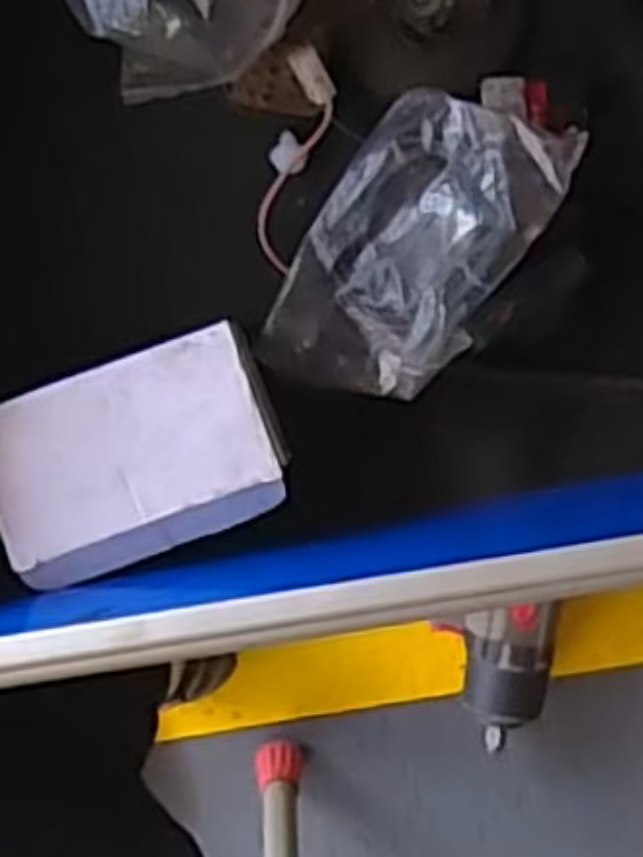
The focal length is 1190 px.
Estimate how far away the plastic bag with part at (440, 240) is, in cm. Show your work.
Endpoints: (514, 78), (319, 387)
Physical size ≈ 16.5 cm
Apparent size = √((514 − 319)² + (387 − 78)²) = 365 px
Distance = focal length × physical size / apparent size = 1190 × 16.5 / 365 = 53.8 cm
